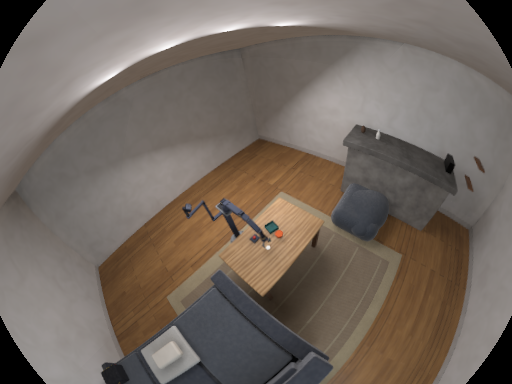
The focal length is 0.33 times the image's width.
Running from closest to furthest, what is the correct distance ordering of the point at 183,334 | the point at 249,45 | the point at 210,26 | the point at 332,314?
the point at 210,26 < the point at 183,334 < the point at 332,314 < the point at 249,45

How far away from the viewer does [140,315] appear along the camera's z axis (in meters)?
2.07

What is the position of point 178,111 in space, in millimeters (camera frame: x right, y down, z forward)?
(-1754, -1822, 3311)

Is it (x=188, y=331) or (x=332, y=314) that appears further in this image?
(x=332, y=314)

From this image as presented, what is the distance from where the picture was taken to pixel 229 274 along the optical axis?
252.6 centimetres

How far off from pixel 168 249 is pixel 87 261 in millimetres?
2610

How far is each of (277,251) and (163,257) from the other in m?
2.43

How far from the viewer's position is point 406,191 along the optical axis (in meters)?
2.10

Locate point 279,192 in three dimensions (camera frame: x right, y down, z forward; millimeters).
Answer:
(502, 11, 3641)

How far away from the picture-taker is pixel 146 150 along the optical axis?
3.15 m

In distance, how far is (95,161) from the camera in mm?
2335

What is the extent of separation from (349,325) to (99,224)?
16.945ft

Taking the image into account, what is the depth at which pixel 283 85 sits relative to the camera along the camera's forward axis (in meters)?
3.56

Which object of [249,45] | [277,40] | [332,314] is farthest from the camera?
[249,45]

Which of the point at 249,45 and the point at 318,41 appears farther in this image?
the point at 249,45

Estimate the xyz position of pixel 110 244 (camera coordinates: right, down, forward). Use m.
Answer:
(-3.686, 1.330, 3.092)

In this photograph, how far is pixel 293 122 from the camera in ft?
13.61

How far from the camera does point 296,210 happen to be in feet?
7.75

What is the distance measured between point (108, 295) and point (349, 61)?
6.91 metres

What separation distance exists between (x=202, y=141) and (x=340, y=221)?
364.1 cm

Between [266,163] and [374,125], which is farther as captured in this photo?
[266,163]

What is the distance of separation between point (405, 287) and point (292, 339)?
2.06 metres

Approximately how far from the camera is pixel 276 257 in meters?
1.93
